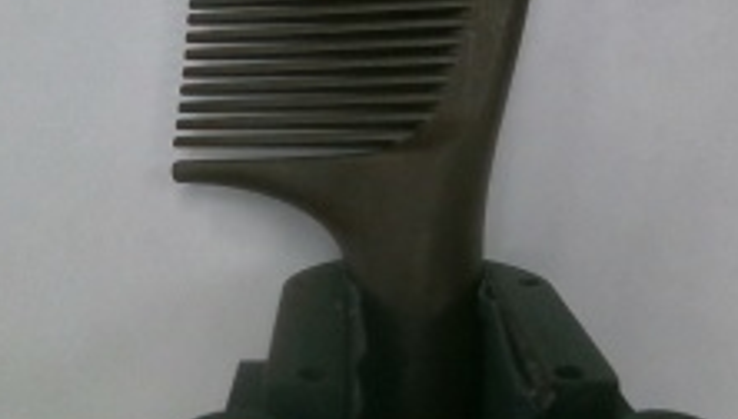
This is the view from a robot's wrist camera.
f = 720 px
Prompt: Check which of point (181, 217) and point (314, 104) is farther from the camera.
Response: Point (181, 217) lies farther out.

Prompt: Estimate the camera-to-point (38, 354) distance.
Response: It's about 10.6 cm away.

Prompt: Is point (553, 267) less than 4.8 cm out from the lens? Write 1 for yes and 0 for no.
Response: 0

